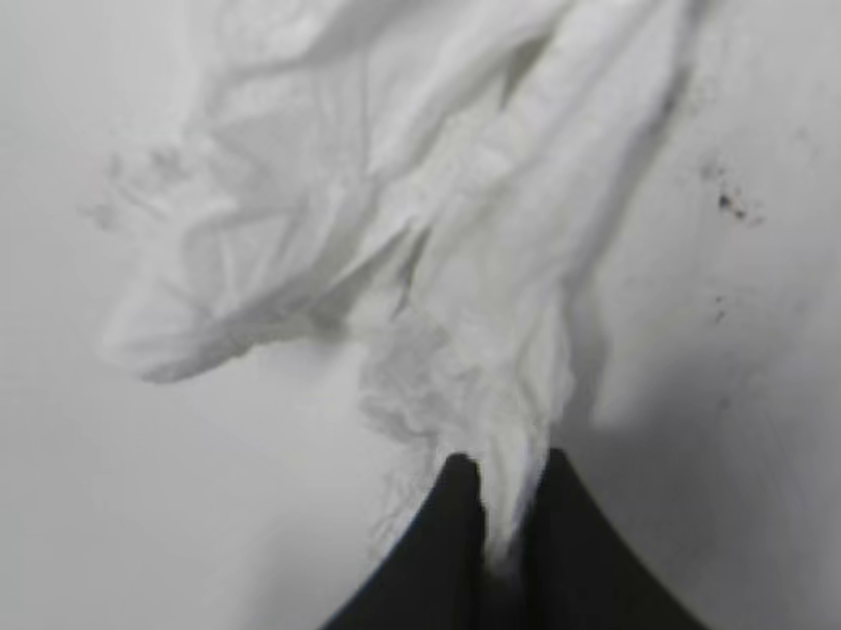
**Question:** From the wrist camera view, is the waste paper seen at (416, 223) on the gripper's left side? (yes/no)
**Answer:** yes

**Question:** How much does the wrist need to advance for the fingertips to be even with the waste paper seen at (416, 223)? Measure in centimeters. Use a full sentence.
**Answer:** Projected onto the approach axis, the distance from the fingertips to the waste paper seen at (416, 223) comes to 1.4 cm.

